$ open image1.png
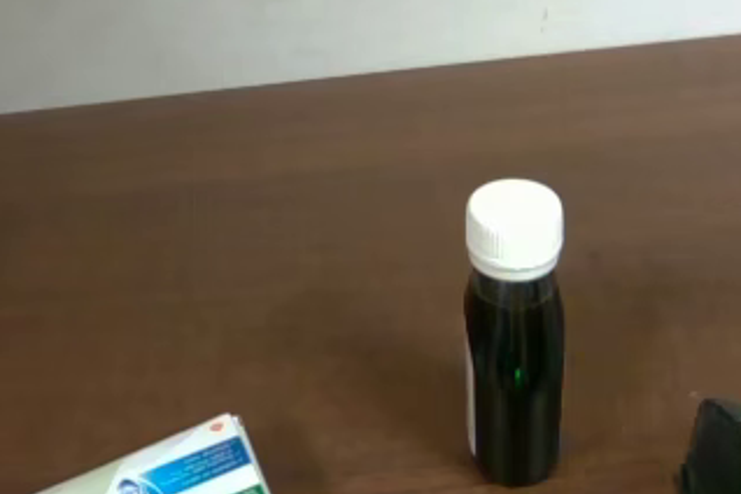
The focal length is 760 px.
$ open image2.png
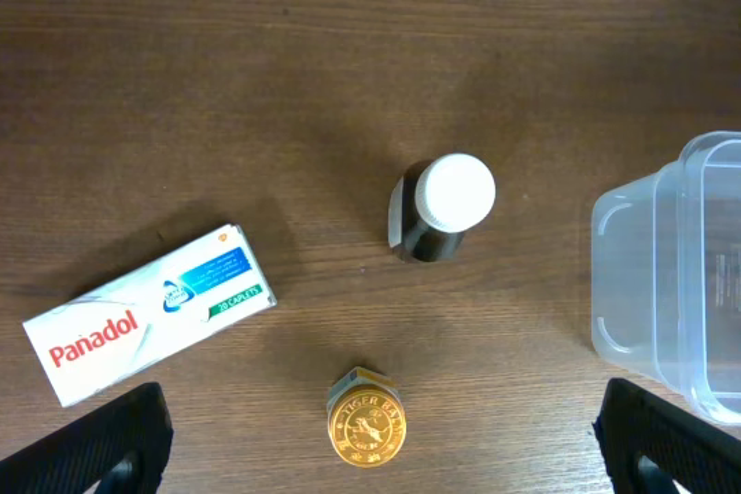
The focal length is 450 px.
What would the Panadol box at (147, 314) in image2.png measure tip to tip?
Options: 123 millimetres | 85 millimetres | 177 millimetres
123 millimetres
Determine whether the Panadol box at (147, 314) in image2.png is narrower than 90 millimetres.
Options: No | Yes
Yes
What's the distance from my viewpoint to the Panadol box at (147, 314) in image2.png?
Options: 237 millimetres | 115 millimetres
237 millimetres
